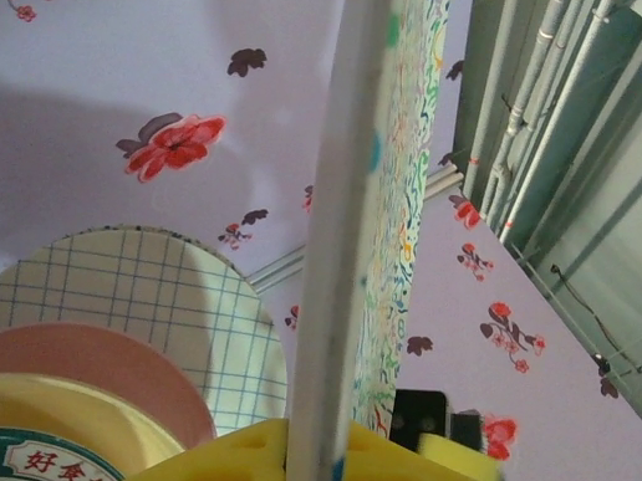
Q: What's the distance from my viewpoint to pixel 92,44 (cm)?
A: About 40 centimeters.
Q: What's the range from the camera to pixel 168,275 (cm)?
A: About 37 centimeters.
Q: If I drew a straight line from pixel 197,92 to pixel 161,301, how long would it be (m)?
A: About 0.23 meters.
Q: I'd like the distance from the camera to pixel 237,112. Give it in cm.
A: About 54 centimeters.
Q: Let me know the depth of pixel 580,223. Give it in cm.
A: About 394 centimeters.
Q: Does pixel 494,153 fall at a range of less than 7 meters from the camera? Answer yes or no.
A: Yes.
